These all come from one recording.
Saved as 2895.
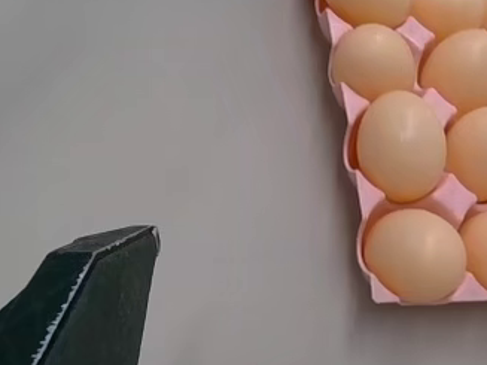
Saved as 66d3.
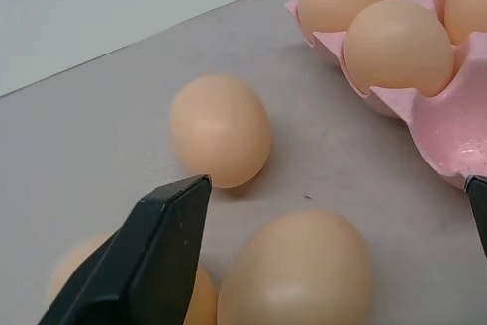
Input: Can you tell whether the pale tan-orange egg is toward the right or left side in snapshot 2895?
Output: right
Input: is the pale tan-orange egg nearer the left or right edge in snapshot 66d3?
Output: right
